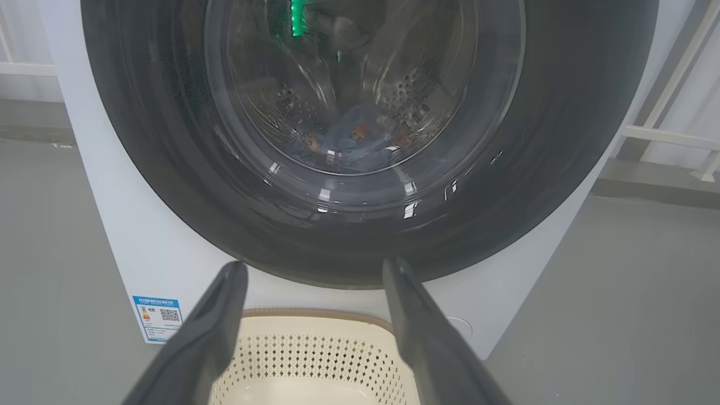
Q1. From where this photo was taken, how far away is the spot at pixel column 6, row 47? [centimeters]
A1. Its depth is about 86.0 cm.

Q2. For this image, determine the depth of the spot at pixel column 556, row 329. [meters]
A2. Somewhere near 0.713 m.

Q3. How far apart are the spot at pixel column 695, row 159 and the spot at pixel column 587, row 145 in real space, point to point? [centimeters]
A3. 168.9 cm or so.

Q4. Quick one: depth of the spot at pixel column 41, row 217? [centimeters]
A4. That's 72.3 cm.

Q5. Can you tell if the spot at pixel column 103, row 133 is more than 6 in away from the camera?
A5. Yes.

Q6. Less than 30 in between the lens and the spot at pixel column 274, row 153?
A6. Yes.

